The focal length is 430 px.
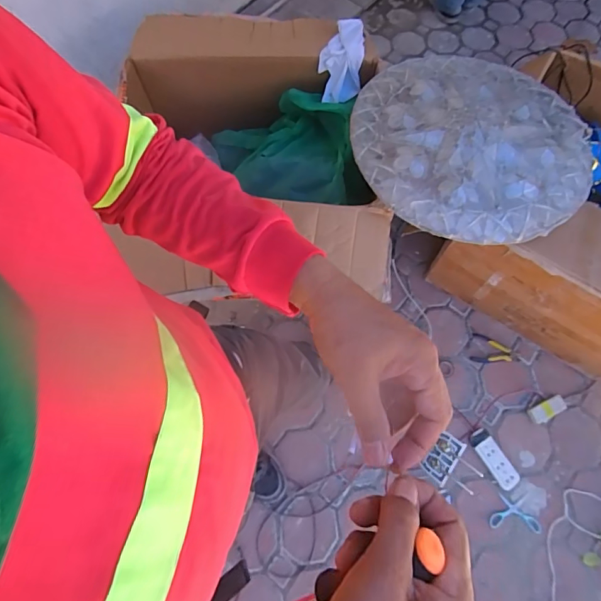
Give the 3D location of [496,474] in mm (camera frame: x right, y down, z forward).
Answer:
(580, 486, 1370)

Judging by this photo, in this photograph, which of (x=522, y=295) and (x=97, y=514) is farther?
(x=522, y=295)

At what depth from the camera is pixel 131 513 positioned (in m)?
0.264

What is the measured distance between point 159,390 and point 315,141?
3.964 ft

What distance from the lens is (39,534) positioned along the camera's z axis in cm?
21.8

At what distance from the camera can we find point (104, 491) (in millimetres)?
244

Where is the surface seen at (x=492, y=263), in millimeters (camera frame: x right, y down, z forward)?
(526, -115, 1157)

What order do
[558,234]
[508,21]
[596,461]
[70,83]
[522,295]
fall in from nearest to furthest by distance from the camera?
1. [70,83]
2. [558,234]
3. [522,295]
4. [596,461]
5. [508,21]

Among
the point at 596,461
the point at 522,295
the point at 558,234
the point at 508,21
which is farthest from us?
the point at 508,21

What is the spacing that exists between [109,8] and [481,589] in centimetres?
220.9

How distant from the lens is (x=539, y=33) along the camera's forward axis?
199.3 centimetres

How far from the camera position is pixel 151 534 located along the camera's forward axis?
280mm

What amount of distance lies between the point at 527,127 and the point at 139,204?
1.120 m

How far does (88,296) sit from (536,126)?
124.7 cm

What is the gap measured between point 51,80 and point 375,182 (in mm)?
885

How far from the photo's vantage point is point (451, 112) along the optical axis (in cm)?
108.3

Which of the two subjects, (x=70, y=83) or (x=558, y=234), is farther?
(x=558, y=234)

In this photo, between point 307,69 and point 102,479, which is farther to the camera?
point 307,69

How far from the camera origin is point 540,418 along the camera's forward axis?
138.3 centimetres

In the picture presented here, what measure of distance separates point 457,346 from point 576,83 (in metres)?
0.980

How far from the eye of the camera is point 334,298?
0.304 metres

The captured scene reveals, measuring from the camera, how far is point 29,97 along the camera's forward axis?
8.31 inches

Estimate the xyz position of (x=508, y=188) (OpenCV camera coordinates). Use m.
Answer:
(0.514, -0.282, 1.006)
